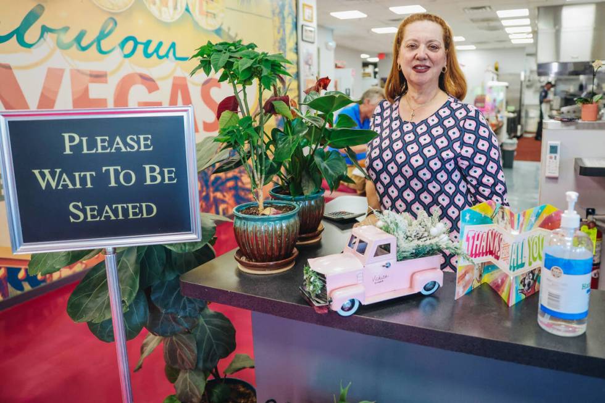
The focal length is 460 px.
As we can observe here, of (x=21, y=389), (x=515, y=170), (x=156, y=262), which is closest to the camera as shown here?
(x=156, y=262)

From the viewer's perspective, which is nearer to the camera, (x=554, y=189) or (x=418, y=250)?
(x=418, y=250)

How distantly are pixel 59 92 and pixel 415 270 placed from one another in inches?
133

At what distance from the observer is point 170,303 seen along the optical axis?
1.50 metres

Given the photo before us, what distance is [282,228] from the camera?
1221 millimetres

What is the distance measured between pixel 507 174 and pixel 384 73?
11656 mm

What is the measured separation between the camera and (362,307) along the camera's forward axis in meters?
1.05

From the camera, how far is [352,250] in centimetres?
109

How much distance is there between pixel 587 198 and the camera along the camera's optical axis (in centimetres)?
377

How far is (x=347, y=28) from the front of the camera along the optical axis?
39.5 ft

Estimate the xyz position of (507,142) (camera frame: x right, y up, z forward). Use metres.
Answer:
(4.42, 1.28, 9.88)

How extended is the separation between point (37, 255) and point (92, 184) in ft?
1.65

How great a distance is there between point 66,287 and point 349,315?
3.52m

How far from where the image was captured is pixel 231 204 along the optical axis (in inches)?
216

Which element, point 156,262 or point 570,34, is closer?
point 156,262

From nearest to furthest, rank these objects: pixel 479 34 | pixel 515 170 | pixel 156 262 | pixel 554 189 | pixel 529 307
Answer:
pixel 529 307 < pixel 156 262 < pixel 554 189 < pixel 515 170 < pixel 479 34

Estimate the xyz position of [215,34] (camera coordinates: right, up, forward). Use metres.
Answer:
(-0.94, 1.80, 4.94)

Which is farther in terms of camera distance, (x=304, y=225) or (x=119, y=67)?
(x=119, y=67)

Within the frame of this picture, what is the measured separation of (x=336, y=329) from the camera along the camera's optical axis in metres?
1.29

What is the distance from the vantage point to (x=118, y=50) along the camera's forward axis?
392 centimetres

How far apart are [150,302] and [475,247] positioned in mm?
1102

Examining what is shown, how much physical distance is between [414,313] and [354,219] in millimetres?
872

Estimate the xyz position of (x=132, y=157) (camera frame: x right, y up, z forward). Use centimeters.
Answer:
(-42, 11, 112)
